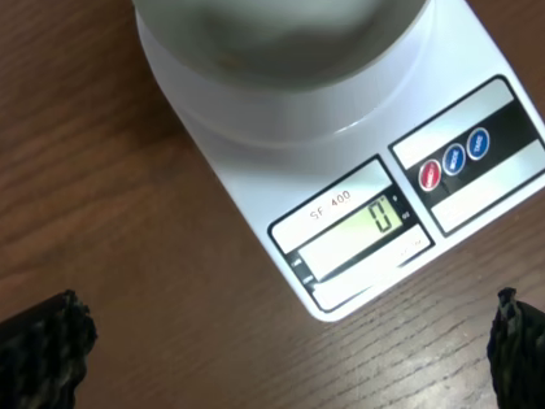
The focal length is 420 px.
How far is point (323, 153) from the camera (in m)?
0.209
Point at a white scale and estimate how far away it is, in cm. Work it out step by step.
Pixel: (366, 174)
Edges: (220, 181), (475, 16)
Apparent span = sqrt((475 - 220)^2 + (181 - 16)^2) = 304 px
Physical span: about 15.1 cm
Distance = focal length * physical span / apparent span = 420 * 15.1 / 304 = 20.9 cm
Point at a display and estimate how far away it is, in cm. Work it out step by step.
Pixel: (373, 222)
Edges: (308, 265), (392, 209)
Apparent span = sqrt((392 - 308)^2 + (265 - 209)^2) = 101 px
Physical span: about 5.1 cm
Distance = focal length * physical span / apparent span = 420 * 5.1 / 101 = 21.2 cm
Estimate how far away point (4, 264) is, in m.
0.240
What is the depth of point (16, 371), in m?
0.072
